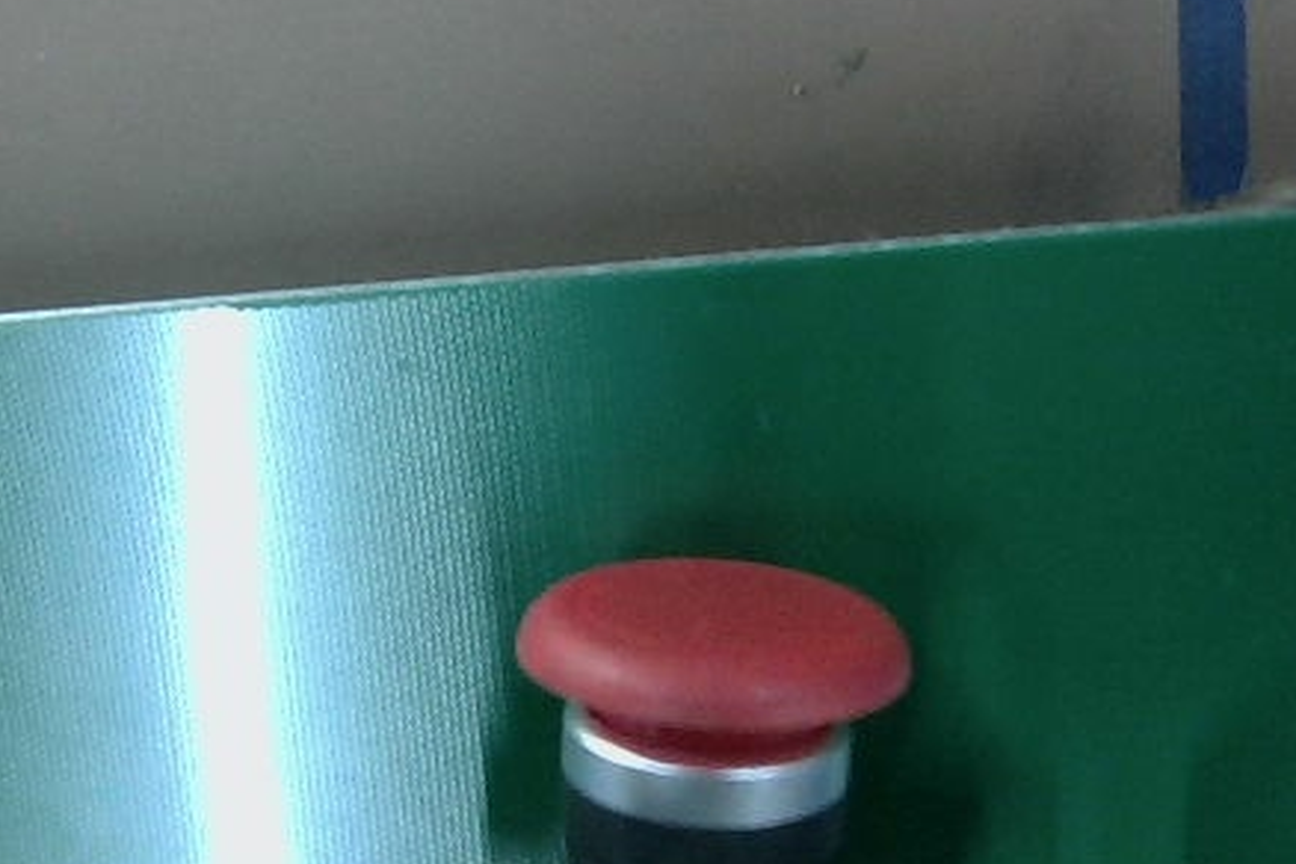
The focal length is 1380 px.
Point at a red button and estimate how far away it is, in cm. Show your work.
Pixel: (696, 661)
Edges: (525, 662), (909, 662)
Apparent span = 909 - 525 = 384 px
True span ≈ 4.2 cm
Depth = focal length * true span / apparent span = 1380 * 4.2 / 384 = 15.1 cm
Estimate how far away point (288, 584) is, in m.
0.165
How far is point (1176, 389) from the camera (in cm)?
15.2
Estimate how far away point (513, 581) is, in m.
0.162
